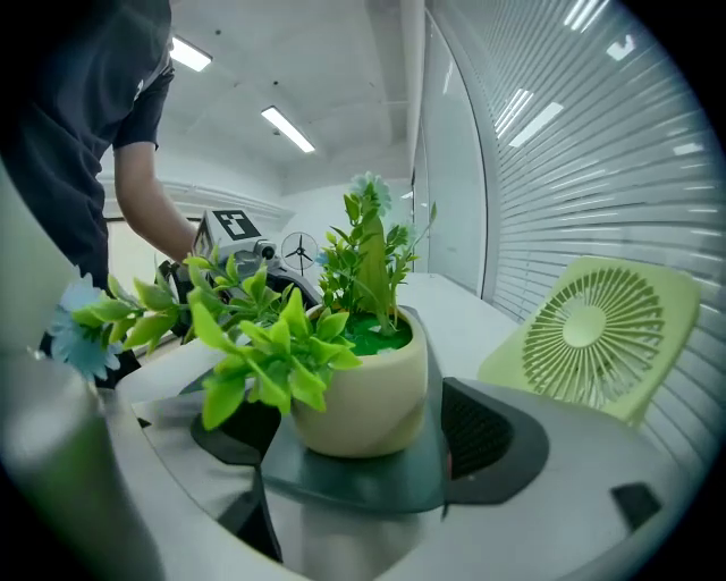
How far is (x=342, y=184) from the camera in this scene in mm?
3368

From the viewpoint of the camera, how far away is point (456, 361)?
0.214 meters

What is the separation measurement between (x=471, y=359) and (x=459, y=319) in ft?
0.521

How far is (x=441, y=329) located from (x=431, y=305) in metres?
0.147

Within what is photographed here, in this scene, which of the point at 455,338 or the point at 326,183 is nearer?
the point at 455,338

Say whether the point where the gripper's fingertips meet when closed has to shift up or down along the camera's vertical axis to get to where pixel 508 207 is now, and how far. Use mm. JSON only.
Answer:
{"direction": "up", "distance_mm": 291}

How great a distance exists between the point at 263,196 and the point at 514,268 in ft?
14.264

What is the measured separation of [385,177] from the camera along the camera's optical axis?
10.280 feet

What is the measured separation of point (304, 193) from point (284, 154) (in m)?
1.001

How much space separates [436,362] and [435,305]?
26.2 cm

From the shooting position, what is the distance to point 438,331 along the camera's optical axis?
0.303m

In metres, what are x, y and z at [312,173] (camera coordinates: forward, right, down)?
(3.419, -1.169, -2.820)

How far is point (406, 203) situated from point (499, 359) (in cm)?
369.7

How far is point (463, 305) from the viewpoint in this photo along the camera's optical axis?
446 millimetres

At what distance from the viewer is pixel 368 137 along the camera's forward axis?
2694 mm

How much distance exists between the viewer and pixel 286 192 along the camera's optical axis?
3.700 m

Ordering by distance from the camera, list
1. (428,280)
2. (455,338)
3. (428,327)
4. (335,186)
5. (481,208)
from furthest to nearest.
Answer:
(335,186) > (428,280) > (481,208) > (428,327) > (455,338)

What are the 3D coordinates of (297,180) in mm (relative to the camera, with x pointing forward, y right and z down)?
(3551, -1566, -2733)

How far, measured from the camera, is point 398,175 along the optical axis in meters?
3.061

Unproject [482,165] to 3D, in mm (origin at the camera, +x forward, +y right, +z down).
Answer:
(400, 376, -407)

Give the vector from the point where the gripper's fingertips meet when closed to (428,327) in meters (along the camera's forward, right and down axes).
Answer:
(0.215, 0.134, 0.011)

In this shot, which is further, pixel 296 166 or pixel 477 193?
pixel 296 166

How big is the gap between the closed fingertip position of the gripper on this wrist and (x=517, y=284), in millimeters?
485

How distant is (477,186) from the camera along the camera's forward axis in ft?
1.600

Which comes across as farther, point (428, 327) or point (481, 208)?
point (481, 208)

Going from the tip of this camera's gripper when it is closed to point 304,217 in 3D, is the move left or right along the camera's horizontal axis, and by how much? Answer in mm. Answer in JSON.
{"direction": "left", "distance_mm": 1389}

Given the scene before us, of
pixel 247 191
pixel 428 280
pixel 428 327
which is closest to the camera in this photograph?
pixel 428 327
